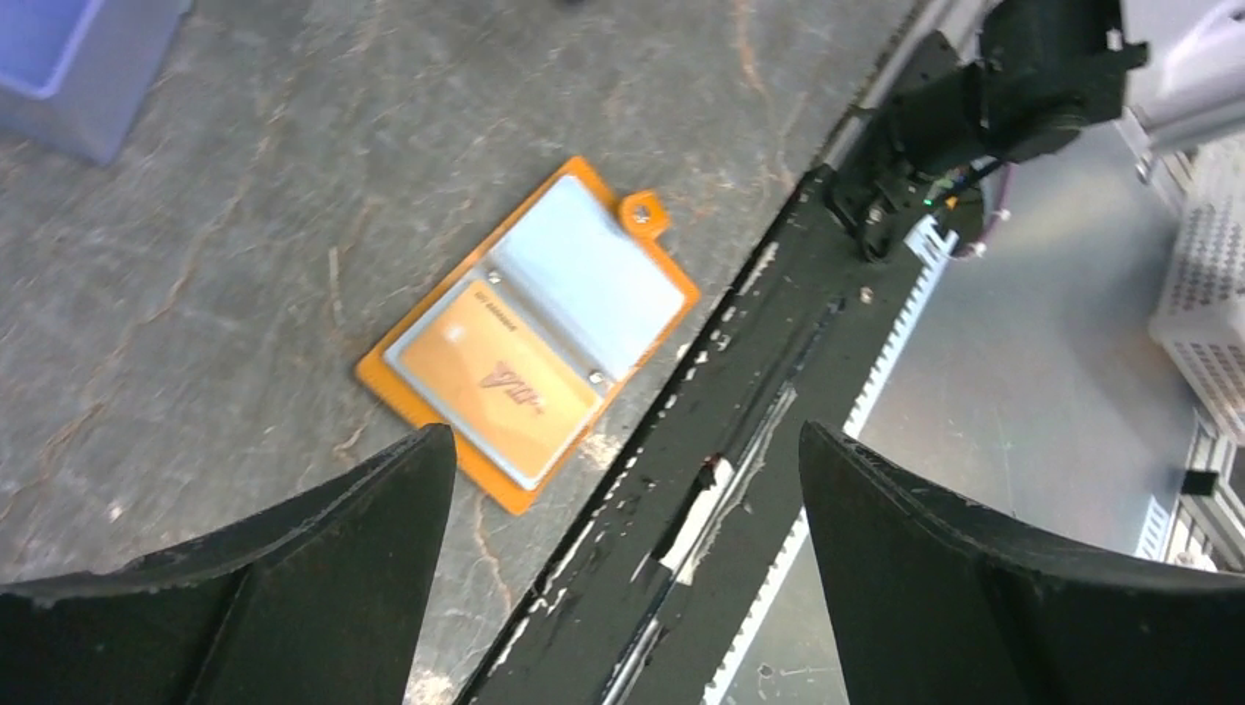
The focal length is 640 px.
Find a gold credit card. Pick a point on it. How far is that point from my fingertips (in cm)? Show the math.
Where the fingertips would meet: pixel (624, 434), depth ≈ 14.9 cm
Gold credit card: pixel (499, 382), depth ≈ 30.2 cm
Ahead = object depth − fingertip depth = 30.2 − 14.9 = 15.3 cm
Right of the fingertips ≈ -6.1 cm
Down from the fingertips ≈ -0.5 cm
Distance = √(ahead² + right² + down²) = √(15.3² + (-6.1)² + (-0.5)²) = 16.5 cm
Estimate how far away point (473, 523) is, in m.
0.30
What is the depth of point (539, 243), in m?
0.32
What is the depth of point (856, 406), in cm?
42.0
